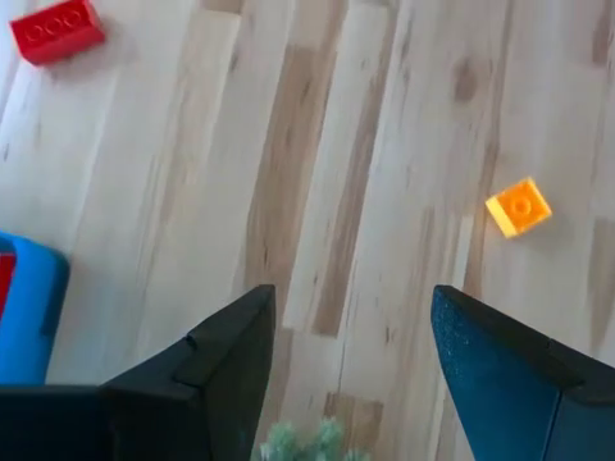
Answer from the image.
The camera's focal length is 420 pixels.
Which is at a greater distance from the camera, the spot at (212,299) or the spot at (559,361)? The spot at (212,299).
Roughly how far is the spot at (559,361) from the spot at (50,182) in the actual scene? 38.4 centimetres.
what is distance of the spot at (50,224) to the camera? 34.3 centimetres.
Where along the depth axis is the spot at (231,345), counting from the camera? 7.1 centimetres.
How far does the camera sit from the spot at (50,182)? 34.8 centimetres.
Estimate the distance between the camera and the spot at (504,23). 34.5 centimetres.
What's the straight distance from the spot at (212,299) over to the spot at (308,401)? 10.8 centimetres.
